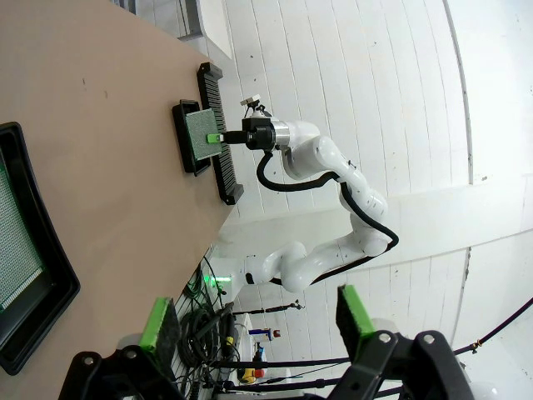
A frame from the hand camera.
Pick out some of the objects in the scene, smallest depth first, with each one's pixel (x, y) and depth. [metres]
1. black plastic tray: [27, 321]; 0.212 m
2. black plastic tray: [179, 112]; 0.659 m
3. black slotted rack: [208, 74]; 0.909 m

